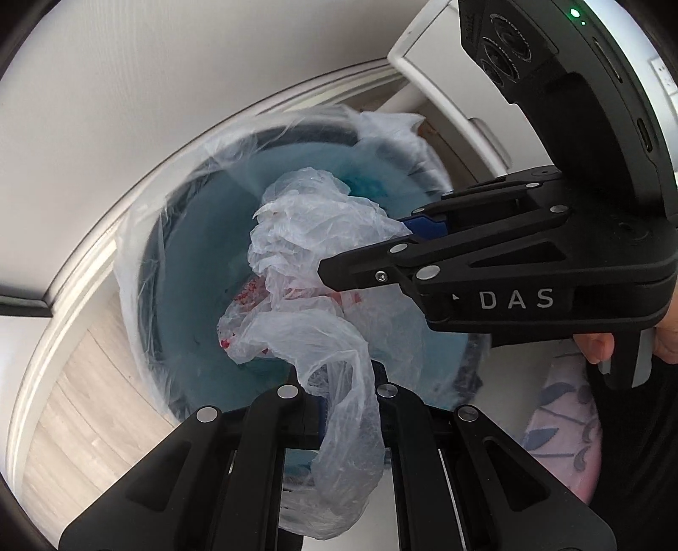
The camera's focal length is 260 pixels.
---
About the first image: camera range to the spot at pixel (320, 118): 6 inches
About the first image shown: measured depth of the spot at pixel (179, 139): 11 inches
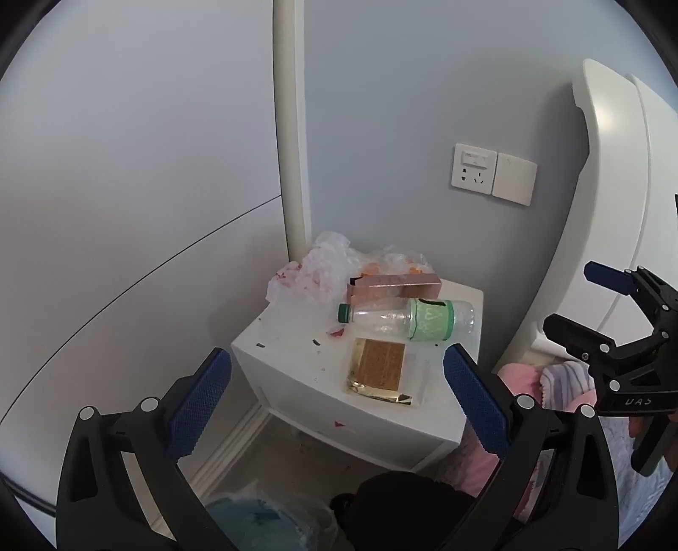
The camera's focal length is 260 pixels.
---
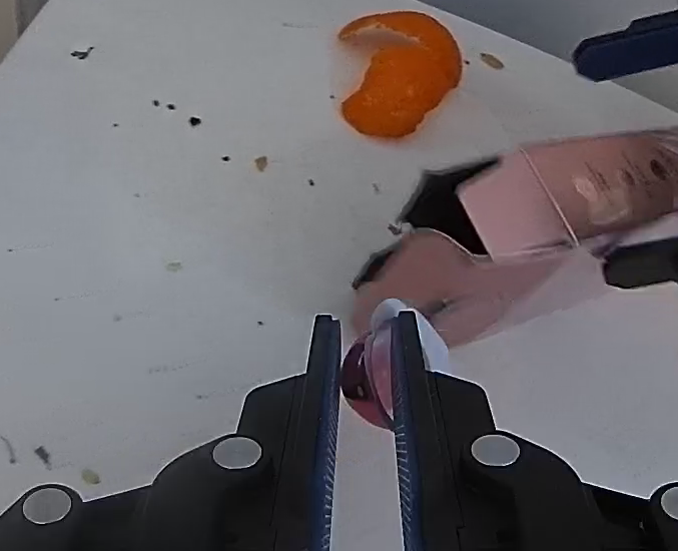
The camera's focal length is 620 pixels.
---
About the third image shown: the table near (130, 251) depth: 7 inches
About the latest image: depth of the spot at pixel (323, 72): 9 inches
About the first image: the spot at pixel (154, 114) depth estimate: 8 inches
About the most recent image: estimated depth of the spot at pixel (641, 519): 3 inches
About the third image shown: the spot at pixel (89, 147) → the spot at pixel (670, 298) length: 9 inches
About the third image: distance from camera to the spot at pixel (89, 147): 7 inches
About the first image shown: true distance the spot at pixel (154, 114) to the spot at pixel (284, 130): 9 inches
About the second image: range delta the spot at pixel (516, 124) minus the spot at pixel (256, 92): -3 inches
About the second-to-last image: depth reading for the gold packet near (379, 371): 13 inches
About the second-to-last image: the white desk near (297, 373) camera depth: 14 inches
